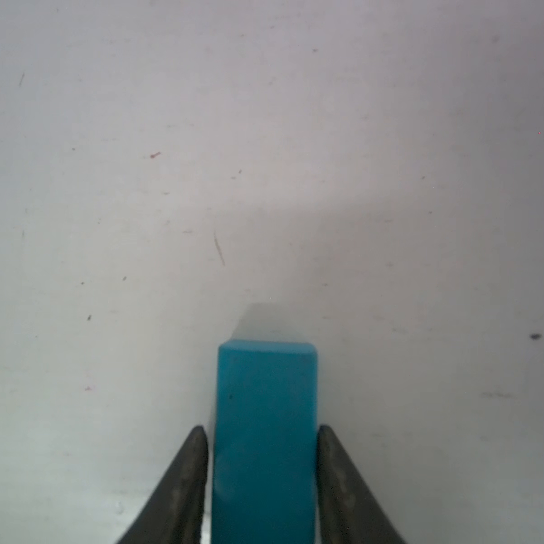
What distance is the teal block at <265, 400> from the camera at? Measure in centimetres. 8.4
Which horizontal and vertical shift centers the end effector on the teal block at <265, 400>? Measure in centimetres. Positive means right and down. [+0.2, -2.0]
